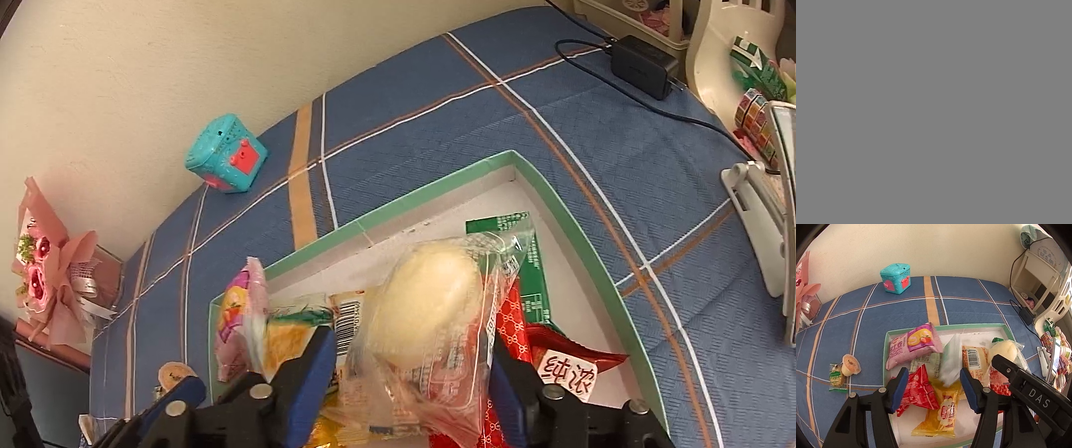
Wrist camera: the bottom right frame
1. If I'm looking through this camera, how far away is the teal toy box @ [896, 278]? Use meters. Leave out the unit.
0.246
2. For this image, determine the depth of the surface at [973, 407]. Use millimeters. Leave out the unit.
67
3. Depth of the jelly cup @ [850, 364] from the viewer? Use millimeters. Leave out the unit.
162
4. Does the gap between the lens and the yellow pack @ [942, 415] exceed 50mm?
Yes
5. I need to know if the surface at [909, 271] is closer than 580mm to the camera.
Yes
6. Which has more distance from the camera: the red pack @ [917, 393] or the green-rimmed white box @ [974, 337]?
green-rimmed white box
